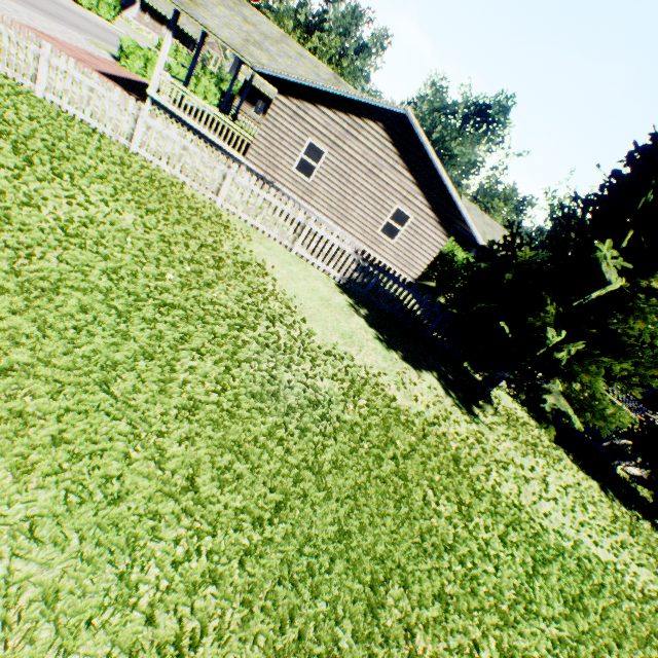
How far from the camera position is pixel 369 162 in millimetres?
15094

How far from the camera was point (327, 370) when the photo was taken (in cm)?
579

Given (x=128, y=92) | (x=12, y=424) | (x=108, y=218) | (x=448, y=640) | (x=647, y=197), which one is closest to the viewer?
(x=12, y=424)

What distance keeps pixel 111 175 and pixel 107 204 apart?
4.97ft

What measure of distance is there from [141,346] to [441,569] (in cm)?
436

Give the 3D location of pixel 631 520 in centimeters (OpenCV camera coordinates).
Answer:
(841, 532, 913)

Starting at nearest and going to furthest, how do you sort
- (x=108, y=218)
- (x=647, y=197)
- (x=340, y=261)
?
(x=108, y=218), (x=647, y=197), (x=340, y=261)

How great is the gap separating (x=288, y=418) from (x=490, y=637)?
10.8 ft

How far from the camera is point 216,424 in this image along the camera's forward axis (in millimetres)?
3580

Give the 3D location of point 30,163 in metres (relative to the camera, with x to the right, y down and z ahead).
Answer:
(-4.96, -2.74, 5.46)

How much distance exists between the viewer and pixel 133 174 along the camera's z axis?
7.43 m

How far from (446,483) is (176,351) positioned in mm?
4543

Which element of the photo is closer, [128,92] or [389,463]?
[389,463]

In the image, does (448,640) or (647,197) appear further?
(647,197)

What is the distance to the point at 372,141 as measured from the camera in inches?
579

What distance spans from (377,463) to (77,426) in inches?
141

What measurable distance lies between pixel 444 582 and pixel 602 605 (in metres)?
3.65

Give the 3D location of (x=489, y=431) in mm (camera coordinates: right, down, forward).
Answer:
(3985, 2534, 8148)

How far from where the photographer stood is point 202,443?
131 inches

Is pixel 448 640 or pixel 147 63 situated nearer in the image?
pixel 448 640

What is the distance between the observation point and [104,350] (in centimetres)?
347

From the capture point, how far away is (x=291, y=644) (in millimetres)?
2508

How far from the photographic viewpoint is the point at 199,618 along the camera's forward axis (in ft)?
7.66
